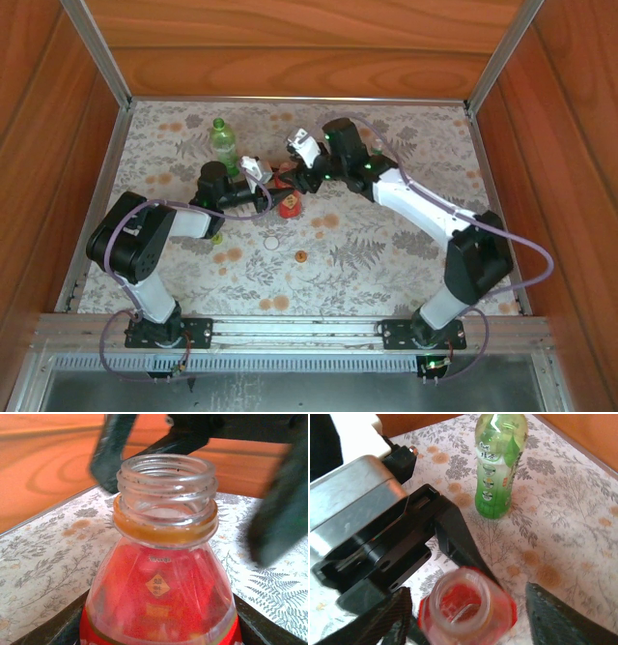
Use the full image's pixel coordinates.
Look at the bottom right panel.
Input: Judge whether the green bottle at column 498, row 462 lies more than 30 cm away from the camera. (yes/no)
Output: no
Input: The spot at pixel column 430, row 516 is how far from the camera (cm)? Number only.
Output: 13.5
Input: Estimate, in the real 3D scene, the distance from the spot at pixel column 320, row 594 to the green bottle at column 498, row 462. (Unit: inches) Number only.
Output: 13.6
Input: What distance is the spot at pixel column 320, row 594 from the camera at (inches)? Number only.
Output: 12.0
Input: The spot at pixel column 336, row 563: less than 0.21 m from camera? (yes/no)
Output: yes
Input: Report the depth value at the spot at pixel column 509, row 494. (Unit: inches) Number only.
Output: 12.6
